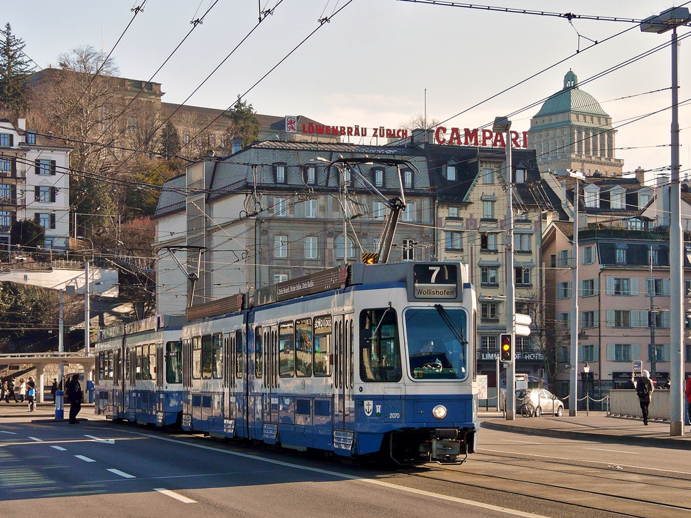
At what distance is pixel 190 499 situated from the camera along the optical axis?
531 inches

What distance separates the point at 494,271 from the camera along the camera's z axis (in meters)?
76.9

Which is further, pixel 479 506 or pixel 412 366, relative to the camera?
pixel 412 366

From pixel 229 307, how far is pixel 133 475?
833cm

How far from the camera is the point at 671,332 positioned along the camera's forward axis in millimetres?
26361

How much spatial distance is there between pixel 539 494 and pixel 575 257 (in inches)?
1169

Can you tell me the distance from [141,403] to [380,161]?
14330 millimetres

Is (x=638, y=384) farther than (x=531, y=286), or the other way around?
(x=531, y=286)

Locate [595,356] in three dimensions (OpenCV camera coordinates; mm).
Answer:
(17991, 7028, 76886)

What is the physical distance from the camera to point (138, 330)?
34598mm

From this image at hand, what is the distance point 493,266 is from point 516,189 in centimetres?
572

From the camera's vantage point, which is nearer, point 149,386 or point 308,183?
point 149,386

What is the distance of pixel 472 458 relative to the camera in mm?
19306

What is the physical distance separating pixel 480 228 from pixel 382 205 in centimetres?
717

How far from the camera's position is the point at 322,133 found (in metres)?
76.1

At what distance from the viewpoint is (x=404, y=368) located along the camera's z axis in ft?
54.5

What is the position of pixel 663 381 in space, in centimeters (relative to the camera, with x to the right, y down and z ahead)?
(2258, 870, 7603)

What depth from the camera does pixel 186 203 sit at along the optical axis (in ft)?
258

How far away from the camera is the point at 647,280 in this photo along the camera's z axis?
7803cm

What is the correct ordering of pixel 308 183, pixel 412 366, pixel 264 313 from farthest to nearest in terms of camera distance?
pixel 308 183, pixel 264 313, pixel 412 366

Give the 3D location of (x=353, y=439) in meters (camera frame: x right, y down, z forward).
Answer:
(0.13, 2.88, 17.03)

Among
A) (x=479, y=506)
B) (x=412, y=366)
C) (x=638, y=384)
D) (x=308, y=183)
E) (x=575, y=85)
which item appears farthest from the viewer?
(x=308, y=183)

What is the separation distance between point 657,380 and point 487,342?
475 inches
